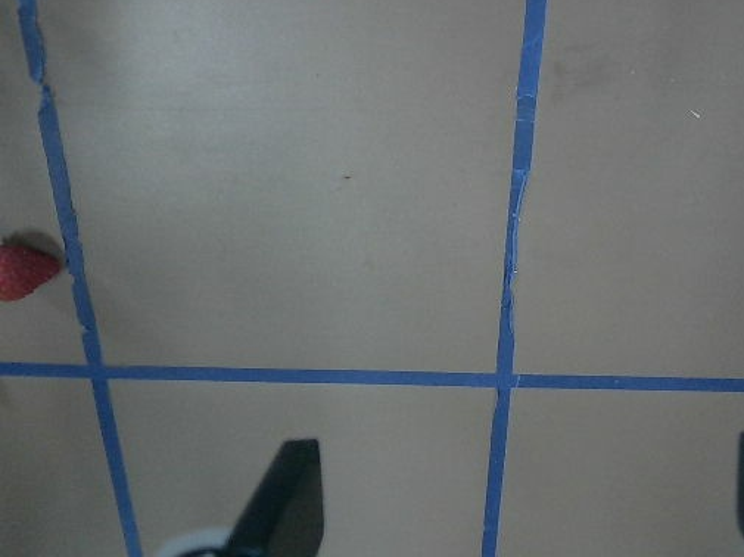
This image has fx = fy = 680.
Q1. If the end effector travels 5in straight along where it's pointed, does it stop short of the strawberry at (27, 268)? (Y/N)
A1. Y

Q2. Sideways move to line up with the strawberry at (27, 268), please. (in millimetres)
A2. left by 247

